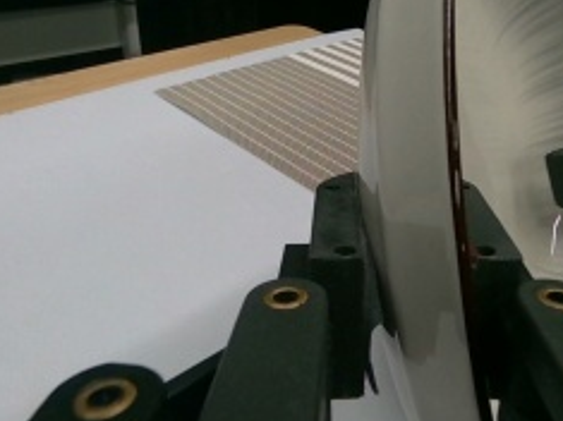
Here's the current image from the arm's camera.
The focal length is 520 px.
Q1. If I drew a straight line from the surface at <25, 22> to the surface at <427, 39>, how long would it be? (Unit: inches) Return JSON.
A1. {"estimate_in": 68.9}

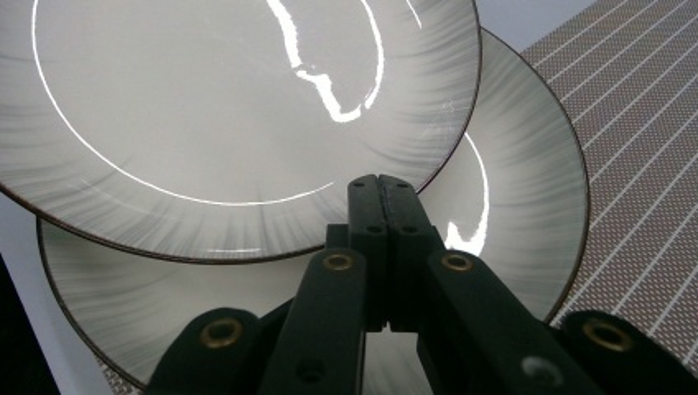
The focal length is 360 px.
Q2. If I drew a straight line from the surface at <307, 63> to the surface at <496, 226>, how long would it be? (Unit: inches) Return JSON.
A2. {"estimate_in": 4.5}

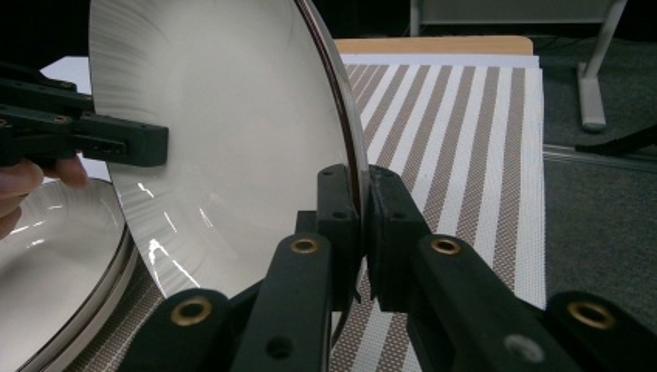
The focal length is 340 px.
Q3. If I drew a straight line from the surface at <344, 247> to the surface at <381, 219>, how long would it be? (Unit: inches) Return JSON.
A3. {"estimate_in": 0.4}

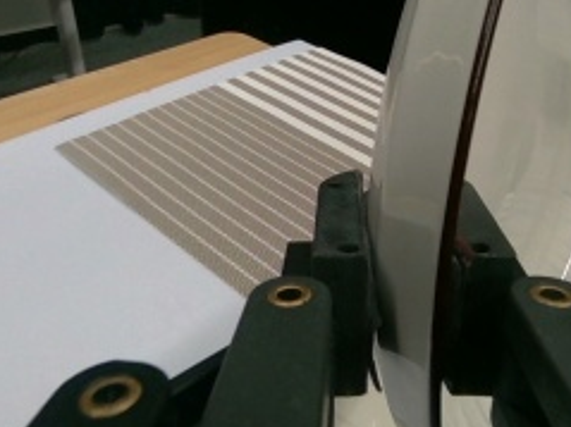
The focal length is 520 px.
Q4. If I drew a straight line from the surface at <34, 29> to the surface at <37, 366>, how long would it be? (Unit: inches) Return JSON.
A4. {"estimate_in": 64.5}

